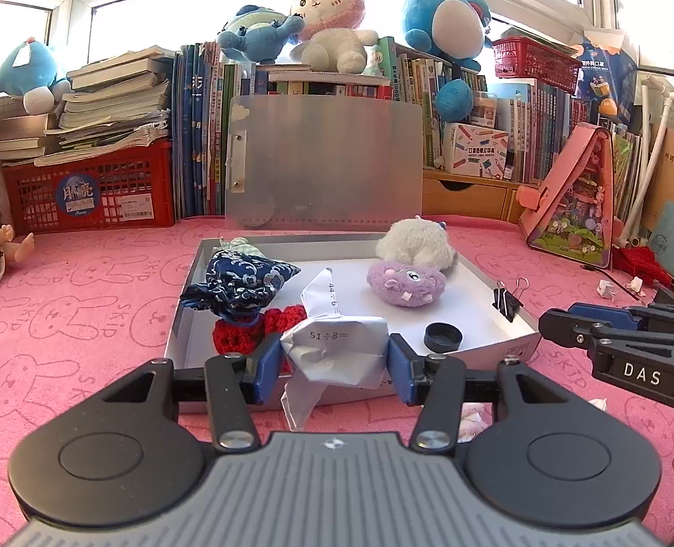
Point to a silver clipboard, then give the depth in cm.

(x=325, y=162), 50 centimeters

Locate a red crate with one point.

(x=92, y=193)

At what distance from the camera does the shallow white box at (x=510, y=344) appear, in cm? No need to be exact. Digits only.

23

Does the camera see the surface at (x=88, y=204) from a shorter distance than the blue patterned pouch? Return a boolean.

False

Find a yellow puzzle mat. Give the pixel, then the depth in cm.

No yellow puzzle mat in this image.

